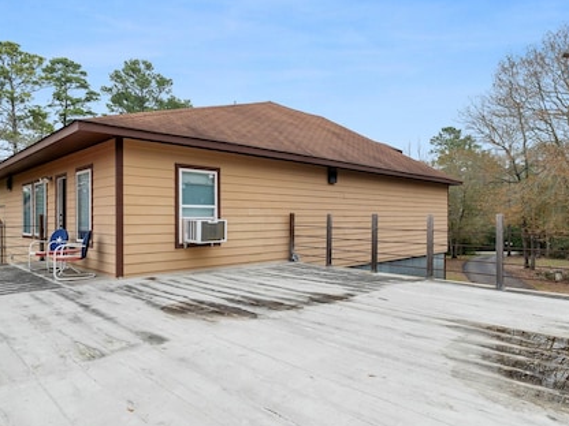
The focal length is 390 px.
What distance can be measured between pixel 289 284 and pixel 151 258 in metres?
2.35

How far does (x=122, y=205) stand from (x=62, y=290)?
145cm

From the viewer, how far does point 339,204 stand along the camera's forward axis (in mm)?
9061

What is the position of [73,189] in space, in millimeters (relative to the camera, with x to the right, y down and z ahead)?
(-3886, -429, 7278)

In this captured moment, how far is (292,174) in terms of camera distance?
8071 mm

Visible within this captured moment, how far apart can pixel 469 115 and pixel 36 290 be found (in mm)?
17652

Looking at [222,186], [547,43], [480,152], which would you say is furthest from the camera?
[480,152]

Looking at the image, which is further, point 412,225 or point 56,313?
point 412,225

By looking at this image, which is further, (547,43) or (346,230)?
(547,43)

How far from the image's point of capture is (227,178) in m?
6.99

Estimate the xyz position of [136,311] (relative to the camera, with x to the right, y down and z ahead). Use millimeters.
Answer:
(-1390, 934, 3631)

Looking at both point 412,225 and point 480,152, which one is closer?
point 412,225

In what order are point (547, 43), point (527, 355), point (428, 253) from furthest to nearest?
point (547, 43) → point (428, 253) → point (527, 355)

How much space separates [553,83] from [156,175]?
1453cm

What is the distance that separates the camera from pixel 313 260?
8.44 m

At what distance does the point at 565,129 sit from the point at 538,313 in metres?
13.7

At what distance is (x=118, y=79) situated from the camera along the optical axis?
2286 centimetres

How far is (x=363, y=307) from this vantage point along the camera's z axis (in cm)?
373

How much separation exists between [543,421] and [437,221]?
1145cm

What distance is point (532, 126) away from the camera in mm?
14840

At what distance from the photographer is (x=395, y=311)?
3.57 meters

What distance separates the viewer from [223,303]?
3.96m

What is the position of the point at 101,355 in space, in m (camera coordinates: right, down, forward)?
(-1.17, 0.92, 2.47)
